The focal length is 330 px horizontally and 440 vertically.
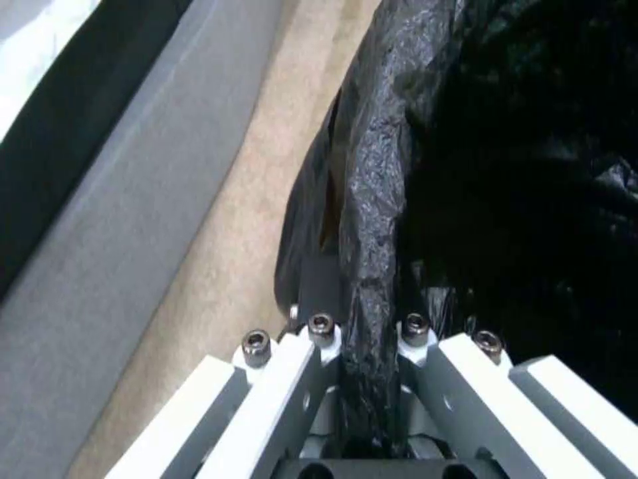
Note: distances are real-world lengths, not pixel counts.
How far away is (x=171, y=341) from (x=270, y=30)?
0.532m

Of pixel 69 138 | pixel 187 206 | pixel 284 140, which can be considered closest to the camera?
pixel 69 138

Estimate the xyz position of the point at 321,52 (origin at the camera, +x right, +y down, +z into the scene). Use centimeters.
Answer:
(0.1, -31.0, 70.4)

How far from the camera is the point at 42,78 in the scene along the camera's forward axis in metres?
0.275

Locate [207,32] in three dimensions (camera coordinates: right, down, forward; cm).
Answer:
(-17.6, -24.3, 49.7)

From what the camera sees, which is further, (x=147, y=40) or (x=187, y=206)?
(x=187, y=206)

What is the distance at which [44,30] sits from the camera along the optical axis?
268 mm

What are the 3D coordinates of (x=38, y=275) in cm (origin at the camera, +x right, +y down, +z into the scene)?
(-28.1, 2.4, 32.0)

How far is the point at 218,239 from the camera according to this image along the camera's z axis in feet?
1.717

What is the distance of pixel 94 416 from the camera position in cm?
41.8

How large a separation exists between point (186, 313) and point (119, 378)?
0.349ft

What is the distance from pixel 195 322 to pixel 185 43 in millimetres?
300

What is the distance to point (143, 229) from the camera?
1.412 ft

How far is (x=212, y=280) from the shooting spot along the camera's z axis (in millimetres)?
491

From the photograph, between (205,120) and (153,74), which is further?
(205,120)

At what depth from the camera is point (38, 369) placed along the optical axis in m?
0.340

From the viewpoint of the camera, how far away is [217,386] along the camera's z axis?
80 millimetres

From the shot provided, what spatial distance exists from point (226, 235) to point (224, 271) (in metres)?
0.052

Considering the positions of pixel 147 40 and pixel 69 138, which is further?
pixel 147 40

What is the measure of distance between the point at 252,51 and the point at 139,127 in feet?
0.995

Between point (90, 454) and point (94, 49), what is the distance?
1.189 ft

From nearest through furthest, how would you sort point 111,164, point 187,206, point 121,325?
point 111,164 → point 121,325 → point 187,206

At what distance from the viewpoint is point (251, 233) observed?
0.517 m
